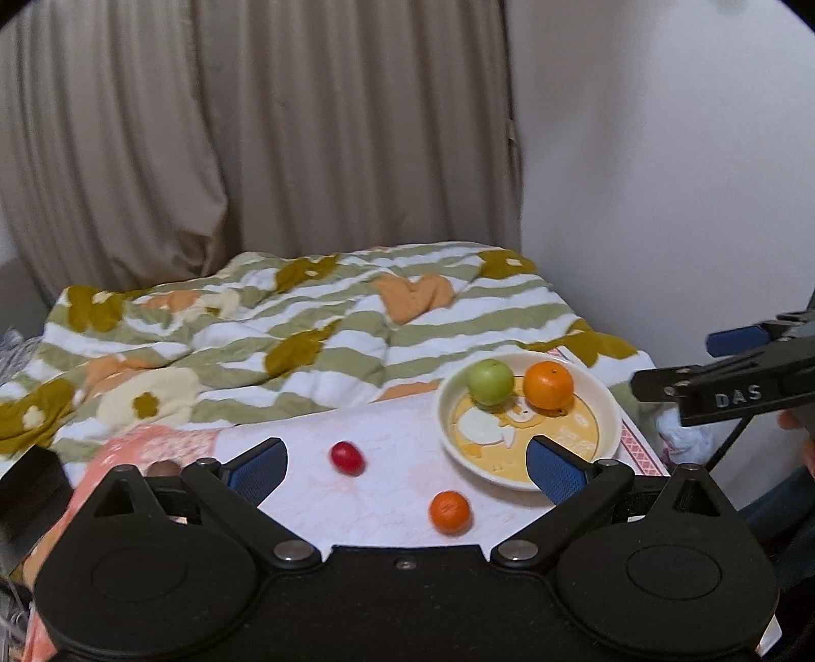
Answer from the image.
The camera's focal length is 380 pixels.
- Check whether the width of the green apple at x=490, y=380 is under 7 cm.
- Yes.
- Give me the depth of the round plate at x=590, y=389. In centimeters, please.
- About 40.6 cm.
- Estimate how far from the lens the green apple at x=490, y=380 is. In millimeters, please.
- Close to 400 mm.
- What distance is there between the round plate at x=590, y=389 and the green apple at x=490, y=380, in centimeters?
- It's about 12.4 cm.
